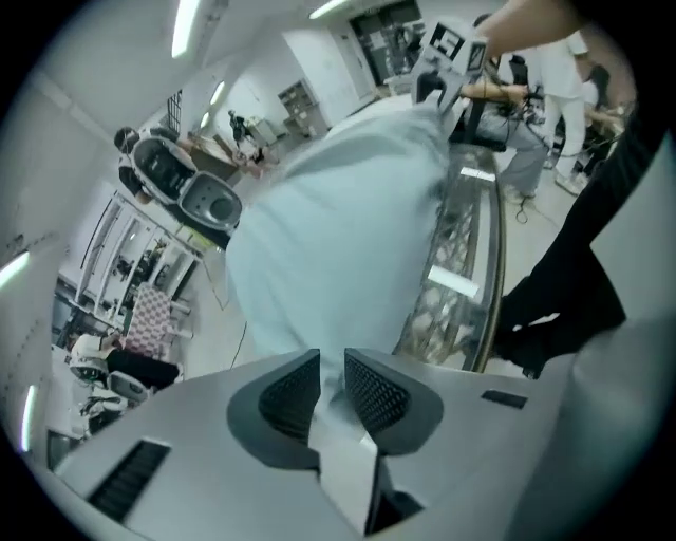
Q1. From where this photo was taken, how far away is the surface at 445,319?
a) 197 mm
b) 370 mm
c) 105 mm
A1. a) 197 mm

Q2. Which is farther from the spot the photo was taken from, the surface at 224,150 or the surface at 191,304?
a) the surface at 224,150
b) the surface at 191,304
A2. a) the surface at 224,150

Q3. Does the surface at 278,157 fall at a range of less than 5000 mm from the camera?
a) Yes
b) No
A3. a) Yes

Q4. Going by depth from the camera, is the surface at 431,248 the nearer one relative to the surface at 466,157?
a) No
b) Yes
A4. b) Yes

